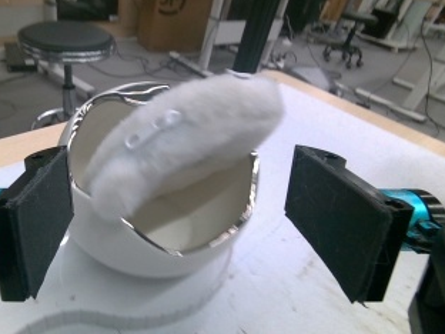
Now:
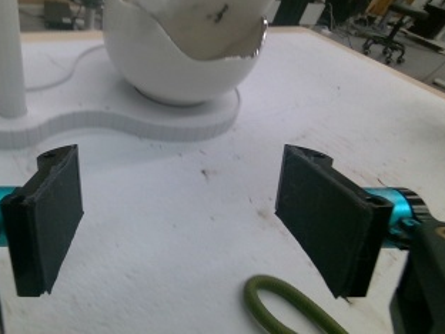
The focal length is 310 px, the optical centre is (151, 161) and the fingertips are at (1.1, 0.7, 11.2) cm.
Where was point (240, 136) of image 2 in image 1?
[240, 286]
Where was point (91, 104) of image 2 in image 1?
[51, 300]
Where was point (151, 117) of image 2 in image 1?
[130, 303]
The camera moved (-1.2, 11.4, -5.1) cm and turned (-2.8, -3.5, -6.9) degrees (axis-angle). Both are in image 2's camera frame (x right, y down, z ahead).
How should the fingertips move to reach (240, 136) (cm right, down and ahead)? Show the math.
Same point in image 1: (240, 286)
Lens distortion: small
Without the rotation = (240, 286) rotated by (2.8, 3.5, 6.9) degrees = (244, 282)
Parallax in y = 282 - 136 = 146 px
Pixels from centre = 282 - 161 = 121 px
Depth = (focal length * move down - pixels from centre * move ahead) / parallax = (310 * 11.4 - 121 * (-5.1)) / 146 = (3534 - (-617.1)) / 146 = 4151.1 / 146 = 28.4 cm
Right of the camera = (x - centre x) * depth / focal length = (240 - 151) * 28.4 / 310 = 8.2 cm
Down from the camera = (y - centre y) * depth / focal length = (136 - 161) * 28.4 / 310 = -2.3 cm
From the fingertips = (right, down, depth) - fingertips = (8.2, -2.3, 28.4) - (1.1, 0.7, 11.2) = (7.1, -3.0, 17.2) cm
Between the fingers? no
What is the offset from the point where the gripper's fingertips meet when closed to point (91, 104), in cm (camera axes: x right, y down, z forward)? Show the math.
Same point in image 1: (51, 300)
Lens distortion: small
Without the rotation = (51, 300) rotated by (2.8, 3.5, 6.9) degrees = (59, 269)
Parallax in y = 269 - 104 = 165 px
Pixels from centre = 269 - 161 = 108 px
Depth = (focal length * move down - pixels from centre * move ahead) / parallax = (310 * 11.4 - 108 * (-5.1)) / 165 = (3534 - (-550.8)) / 165 = 4084.8 / 165 = 24.8 cm
Right of the camera = (x - centre x) * depth / focal length = (91 - 151) * 24.8 / 310 = -4.8 cm
Down from the camera = (y - centre y) * depth / focal length = (104 - 161) * 24.8 / 310 = -4.6 cm
From the fingertips = (right, down, depth) - fingertips = (-4.8, -4.6, 24.8) - (1.1, 0.7, 11.2) = (-5.9, -5.3, 13.6) cm
Between the fingers? no
